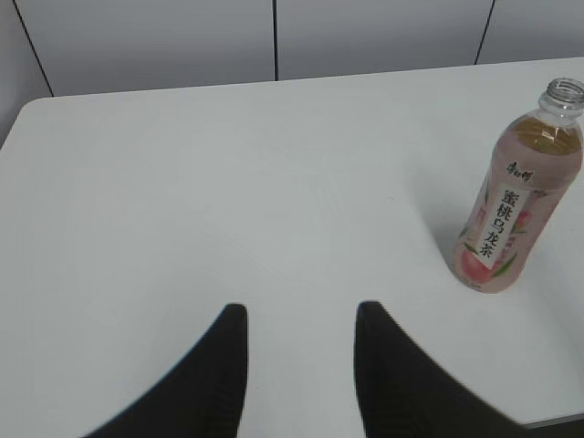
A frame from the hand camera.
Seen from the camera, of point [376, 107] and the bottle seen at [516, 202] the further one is point [376, 107].
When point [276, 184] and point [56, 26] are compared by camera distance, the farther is point [56, 26].
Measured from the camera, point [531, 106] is 27.6 inches away.
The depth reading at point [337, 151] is 24.4 inches.
